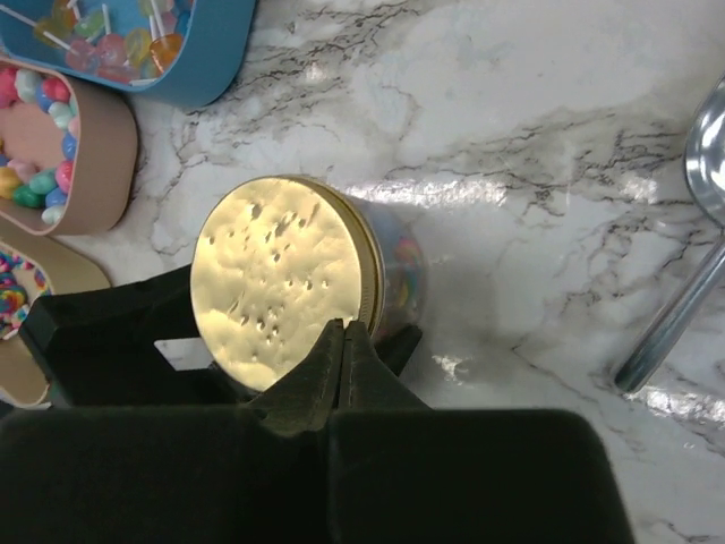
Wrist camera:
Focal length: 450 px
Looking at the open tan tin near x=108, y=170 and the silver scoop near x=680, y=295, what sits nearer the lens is the silver scoop.
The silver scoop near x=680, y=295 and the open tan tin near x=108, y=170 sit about 30.2 centimetres from each other.
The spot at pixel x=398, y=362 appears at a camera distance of 18.5 centimetres.
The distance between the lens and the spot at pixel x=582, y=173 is 17.6 centimetres.
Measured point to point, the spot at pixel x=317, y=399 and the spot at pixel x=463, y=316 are 12.8 centimetres apart.
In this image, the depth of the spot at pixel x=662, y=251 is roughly 16.5 centimetres.
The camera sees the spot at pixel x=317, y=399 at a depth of 8.4 centimetres.
